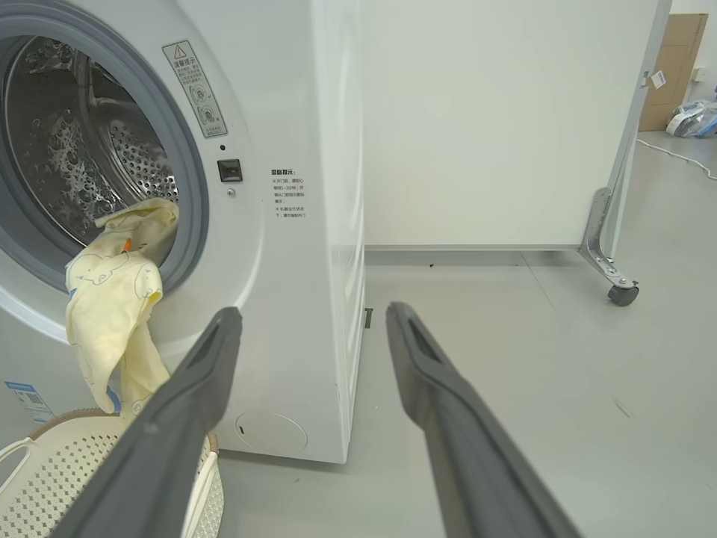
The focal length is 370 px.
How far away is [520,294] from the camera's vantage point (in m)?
0.99

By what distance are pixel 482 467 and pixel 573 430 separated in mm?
717

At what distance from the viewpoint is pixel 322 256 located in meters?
0.37

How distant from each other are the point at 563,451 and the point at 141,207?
76.4 centimetres

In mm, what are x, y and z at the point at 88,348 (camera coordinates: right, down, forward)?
(-323, 96, 406)

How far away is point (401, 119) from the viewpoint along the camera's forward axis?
0.90 meters

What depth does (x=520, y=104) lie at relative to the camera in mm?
878

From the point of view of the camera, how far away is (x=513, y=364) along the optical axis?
2.577 feet

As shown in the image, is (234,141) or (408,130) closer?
(234,141)

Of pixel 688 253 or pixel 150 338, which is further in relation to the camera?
pixel 688 253

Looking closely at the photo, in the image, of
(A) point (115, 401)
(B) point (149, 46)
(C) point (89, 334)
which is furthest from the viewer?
(A) point (115, 401)

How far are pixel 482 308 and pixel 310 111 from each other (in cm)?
75.6

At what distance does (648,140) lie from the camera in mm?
2056

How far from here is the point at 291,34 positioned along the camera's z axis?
0.28 meters

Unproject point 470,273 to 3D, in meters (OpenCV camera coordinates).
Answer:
(0.312, 0.013, 1.078)

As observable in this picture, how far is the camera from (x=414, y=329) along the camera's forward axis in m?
0.10

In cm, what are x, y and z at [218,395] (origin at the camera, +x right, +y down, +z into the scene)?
(-3.2, 2.9, 8.2)

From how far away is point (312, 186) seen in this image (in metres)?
0.33

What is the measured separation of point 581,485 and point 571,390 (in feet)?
0.64

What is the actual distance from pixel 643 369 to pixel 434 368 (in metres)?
0.89

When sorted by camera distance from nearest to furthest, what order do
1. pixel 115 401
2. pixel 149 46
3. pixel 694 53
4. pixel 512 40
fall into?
pixel 149 46 < pixel 115 401 < pixel 512 40 < pixel 694 53

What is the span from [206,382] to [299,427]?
484mm

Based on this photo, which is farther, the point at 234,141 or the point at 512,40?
the point at 512,40
